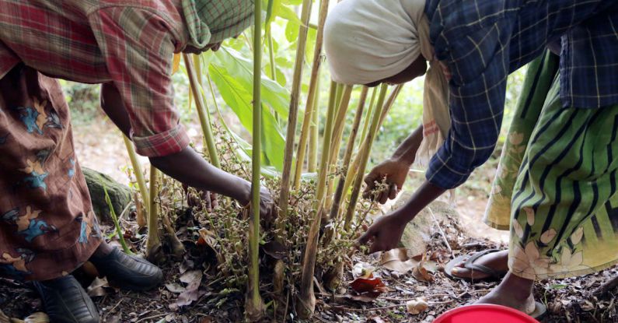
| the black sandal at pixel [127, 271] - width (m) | 0.1 |
